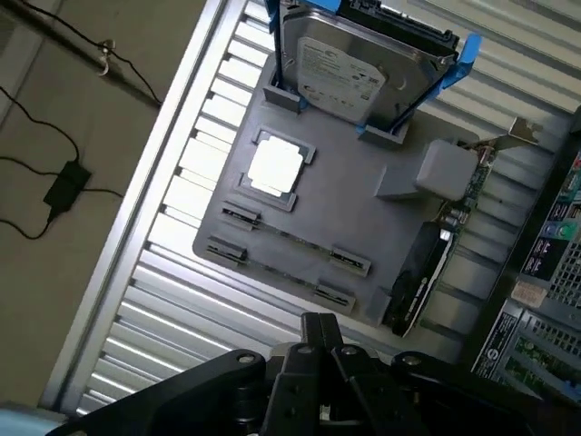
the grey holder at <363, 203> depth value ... 33.6 centimetres
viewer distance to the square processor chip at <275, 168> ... 32.3 centimetres
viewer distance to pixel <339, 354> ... 10.8 centimetres
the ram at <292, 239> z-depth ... 33.6 centimetres
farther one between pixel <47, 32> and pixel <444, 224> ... pixel <47, 32>
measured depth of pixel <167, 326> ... 35.3 centimetres
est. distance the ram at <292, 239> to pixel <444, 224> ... 13.2 centimetres
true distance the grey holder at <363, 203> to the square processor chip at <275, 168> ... 8.9 centimetres
